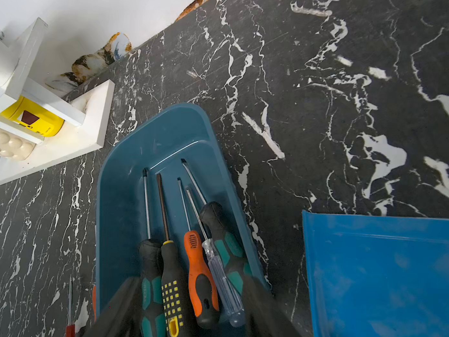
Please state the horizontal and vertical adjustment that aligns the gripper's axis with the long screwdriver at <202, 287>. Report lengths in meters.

To line the gripper up with the long screwdriver at <202, 287> in its own frame, it should move 0.009 meters to the right and 0.102 meters down.

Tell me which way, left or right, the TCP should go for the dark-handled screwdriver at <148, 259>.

The dark-handled screwdriver at <148, 259>? left.

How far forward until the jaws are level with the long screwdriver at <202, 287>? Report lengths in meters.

0.074 meters ahead.

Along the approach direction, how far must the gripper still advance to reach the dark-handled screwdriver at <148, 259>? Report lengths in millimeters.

118 millimeters from the fingertips.

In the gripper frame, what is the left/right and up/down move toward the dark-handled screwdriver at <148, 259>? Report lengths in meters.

Go 0.053 meters to the left and 0.118 meters down.

